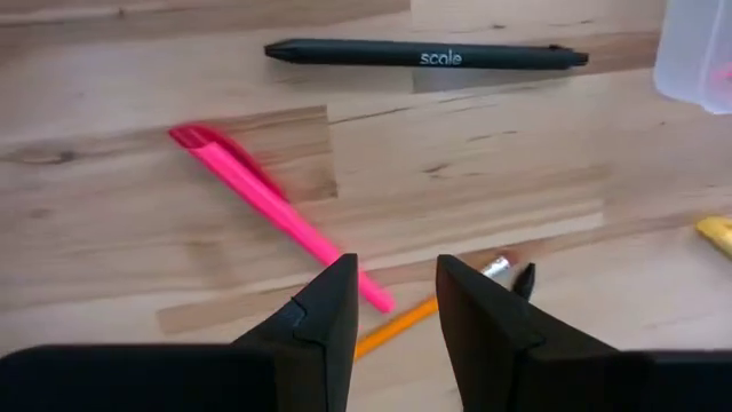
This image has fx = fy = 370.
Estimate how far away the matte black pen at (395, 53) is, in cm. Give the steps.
Actual size: about 14.4 cm
Endpoints: (264, 50), (588, 58)
Apparent size = sqrt((588 - 264)^2 + (58 - 50)^2) = 324 px
Distance = focal length * actual size / apparent size = 370 * 14.4 / 324 = 16.4 cm
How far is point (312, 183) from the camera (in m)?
0.175
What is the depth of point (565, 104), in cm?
18.6
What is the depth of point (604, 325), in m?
0.257
